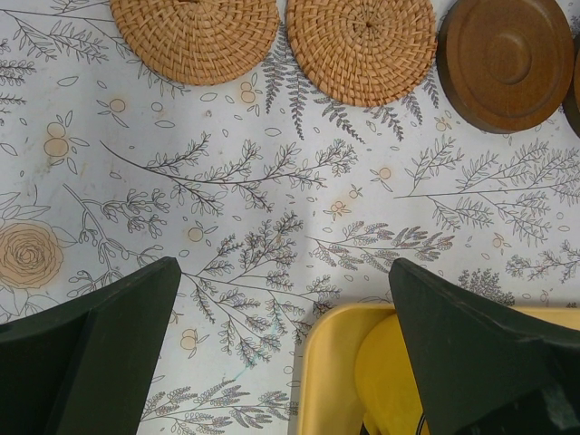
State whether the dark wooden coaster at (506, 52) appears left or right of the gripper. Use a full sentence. The lateral correction needed for the dark wooden coaster at (506, 52) is to the right.
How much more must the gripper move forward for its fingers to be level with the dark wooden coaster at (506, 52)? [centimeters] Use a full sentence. In the pointing direction, the distance still to close between the jaws and the dark wooden coaster at (506, 52) is 17.8cm.
